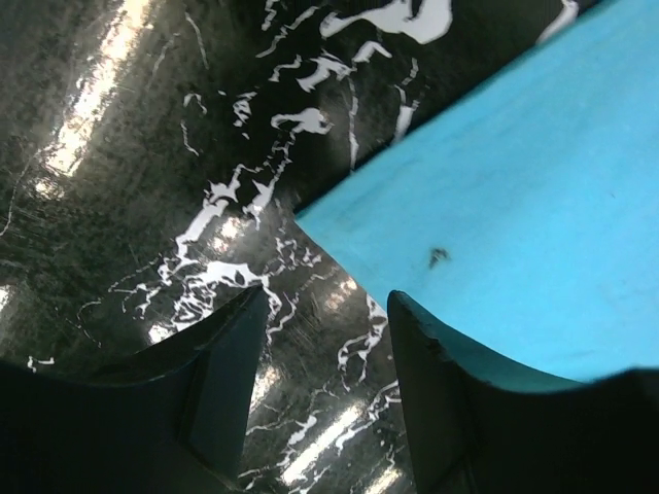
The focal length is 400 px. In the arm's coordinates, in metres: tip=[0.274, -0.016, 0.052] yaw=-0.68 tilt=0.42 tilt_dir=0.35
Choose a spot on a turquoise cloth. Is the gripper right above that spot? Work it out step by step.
Turquoise cloth: pixel (531, 180)
Going straight down, the gripper lands at: (305, 245)
Offset right in the picture: about 0.112 m
Offset up in the picture: about 0.026 m
Picture right, in the arm's axes = (cos(yaw), sin(yaw)) = (cos(-0.68), sin(-0.68)) = (0.778, -0.629)
Picture up, in the arm's axes = (-sin(yaw), cos(yaw)) = (0.629, 0.778)
Move = offset right * picture right + offset up * picture up = 0.112 * (0.778, -0.629) + 0.026 * (0.629, 0.778) = (0.103, -0.050) m
New position = tip + move = (0.274, -0.016) + (0.103, -0.050) = (0.377, -0.066) m
Distance to move = sqrt(0.103^2 + (-0.050)^2) = 0.114 m
Lined up (within 0.02 m)? 0.114 >= 0.02, so no
